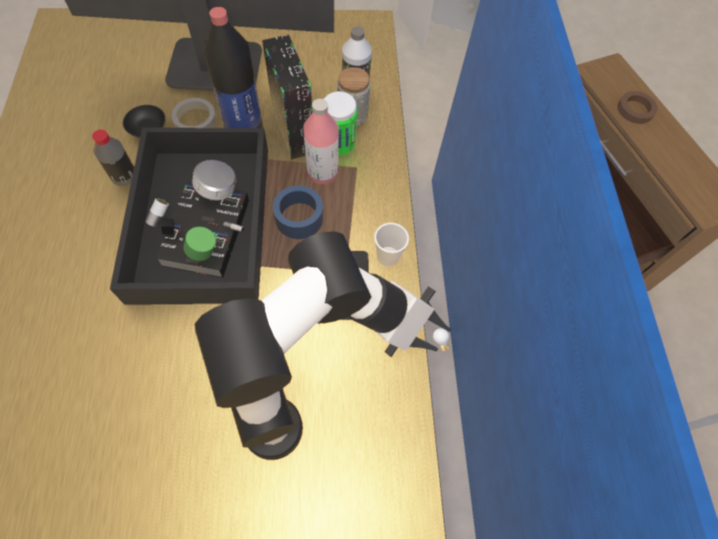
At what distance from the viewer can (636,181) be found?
5.264 feet

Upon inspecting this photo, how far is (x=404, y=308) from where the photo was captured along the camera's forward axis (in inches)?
27.86

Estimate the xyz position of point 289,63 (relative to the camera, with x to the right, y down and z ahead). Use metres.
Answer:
(-0.138, -0.410, 1.043)

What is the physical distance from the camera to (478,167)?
1.472 metres

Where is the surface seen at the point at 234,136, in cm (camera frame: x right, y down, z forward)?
(-27.0, -29.0, 113.9)

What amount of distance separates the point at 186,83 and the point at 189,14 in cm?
16.9

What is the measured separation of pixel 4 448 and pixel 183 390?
30.7 cm

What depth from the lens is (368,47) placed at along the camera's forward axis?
1190mm

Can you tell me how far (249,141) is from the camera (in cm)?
115.6

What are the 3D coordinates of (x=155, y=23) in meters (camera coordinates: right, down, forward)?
(-0.533, -0.644, 1.374)

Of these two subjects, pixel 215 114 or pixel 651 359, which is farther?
pixel 215 114

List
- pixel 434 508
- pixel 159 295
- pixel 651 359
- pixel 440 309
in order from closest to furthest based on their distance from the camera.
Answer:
pixel 651 359 < pixel 434 508 < pixel 159 295 < pixel 440 309

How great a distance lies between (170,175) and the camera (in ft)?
3.800

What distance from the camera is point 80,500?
0.866 metres

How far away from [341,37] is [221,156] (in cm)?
48.3

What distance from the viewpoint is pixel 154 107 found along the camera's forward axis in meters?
1.216

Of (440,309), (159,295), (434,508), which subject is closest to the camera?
(434,508)

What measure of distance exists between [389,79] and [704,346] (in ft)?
4.920

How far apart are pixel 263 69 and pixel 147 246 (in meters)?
0.549

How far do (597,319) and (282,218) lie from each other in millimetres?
611

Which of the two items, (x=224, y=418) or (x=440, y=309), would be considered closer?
(x=224, y=418)

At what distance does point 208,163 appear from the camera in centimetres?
107.8
